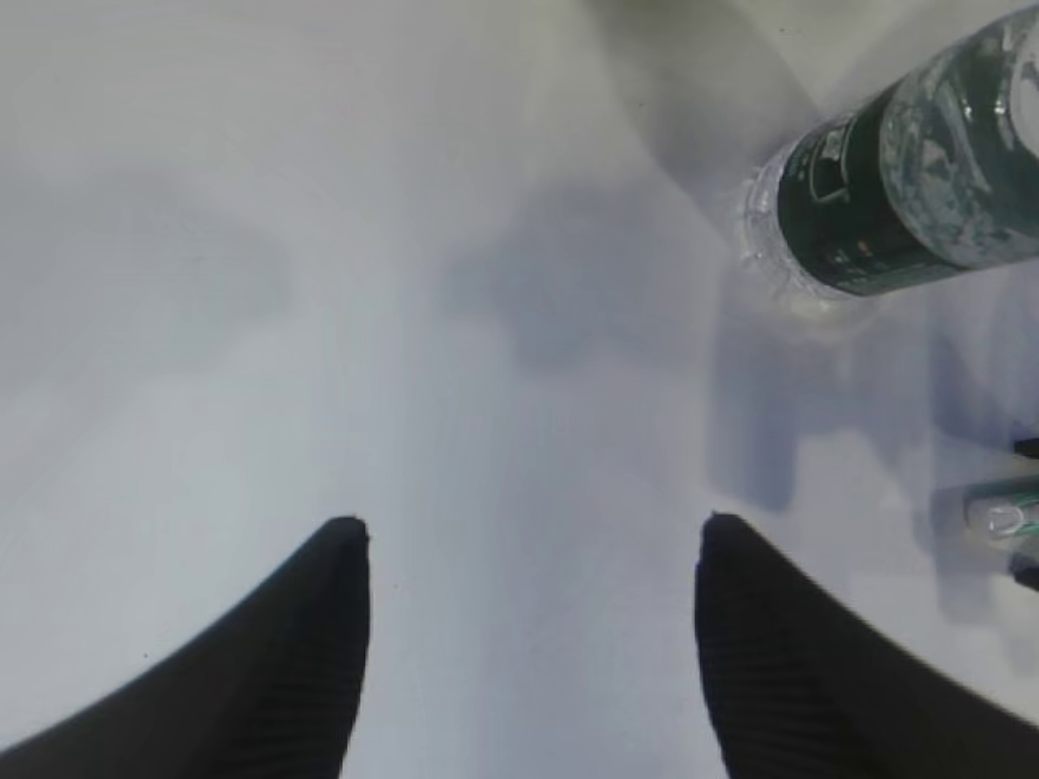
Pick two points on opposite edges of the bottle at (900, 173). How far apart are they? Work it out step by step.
Real span ≈ 5.1 cm
Opposite edges: (880, 93), (929, 281)
Span in the image = √((929 - 880)² + (281 - 93)²) = 194 px
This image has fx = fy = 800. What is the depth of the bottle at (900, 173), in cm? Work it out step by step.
Distance = focal length · real span / span in the image = 800 · 5.1 / 194 = 21.0 cm
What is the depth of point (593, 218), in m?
0.27
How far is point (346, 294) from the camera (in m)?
0.25
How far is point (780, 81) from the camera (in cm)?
27.8
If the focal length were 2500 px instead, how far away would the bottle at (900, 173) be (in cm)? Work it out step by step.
Distance = focal length · real span / span in the image = 2500 · 5.1 / 194 = 65.7 cm
